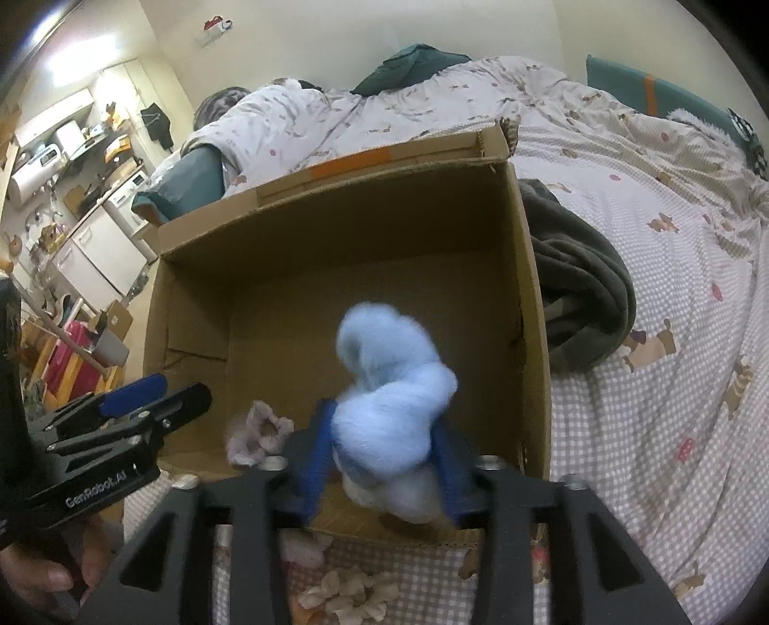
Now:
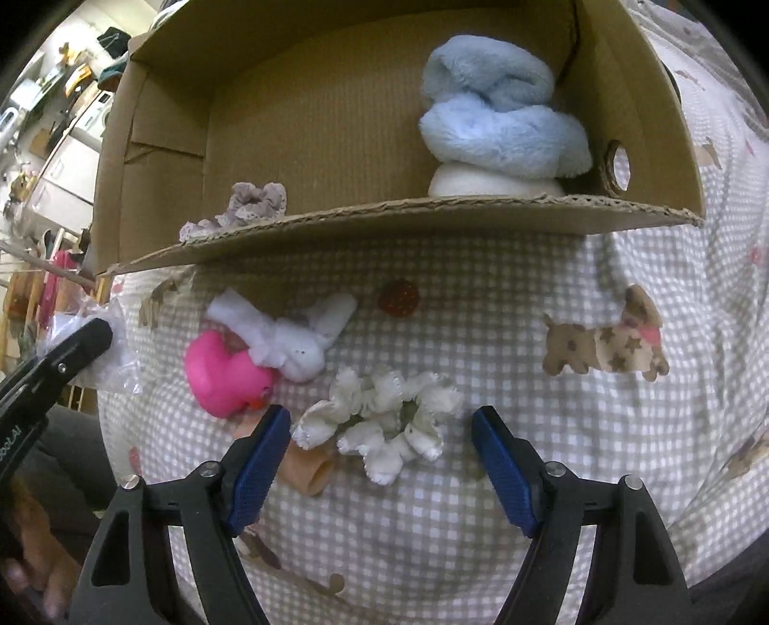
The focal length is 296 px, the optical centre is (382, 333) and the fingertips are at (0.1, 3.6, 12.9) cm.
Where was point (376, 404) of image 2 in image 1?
[348, 589]
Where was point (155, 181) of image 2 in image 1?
[188, 385]
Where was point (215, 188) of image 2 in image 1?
[237, 395]
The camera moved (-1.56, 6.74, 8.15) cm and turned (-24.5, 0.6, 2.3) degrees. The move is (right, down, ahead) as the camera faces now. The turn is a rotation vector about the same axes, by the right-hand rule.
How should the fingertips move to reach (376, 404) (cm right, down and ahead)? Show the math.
Match in image 1: (348, 589)
Lens distortion: too large to triangulate
Depth ~ 10.7 cm
Right of the camera = (x - centre x) * depth / focal length = (376 - 382) * 10.7 / 296 = -0.2 cm
Down from the camera = (y - centre y) * depth / focal length = (404 - 333) * 10.7 / 296 = 2.6 cm
Offset = (right, down, depth) - fingertips = (-0.2, 2.6, 10.7) - (0.1, 3.6, 12.9) = (-0.3, -1.0, -2.2) cm
Would closing now pinch that exact spot? maybe
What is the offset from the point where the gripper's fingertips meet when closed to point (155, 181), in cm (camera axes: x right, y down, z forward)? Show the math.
Match in image 1: (188, 385)
Lens distortion: too large to triangulate
Depth ~ 14.9 cm
Right of the camera ~ -16.8 cm
Down from the camera ~ -11.3 cm
Offset = (right, down, depth) - fingertips = (-16.8, -11.3, 14.9) - (0.1, 3.6, 12.9) = (-16.9, -14.9, 2.0) cm
Would closing now pinch that exact spot? no
